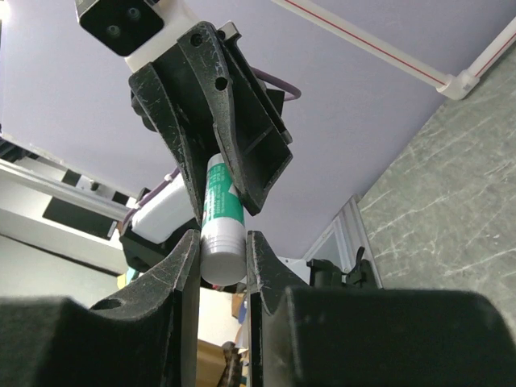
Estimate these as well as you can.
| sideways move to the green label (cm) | 0.3 to the left |
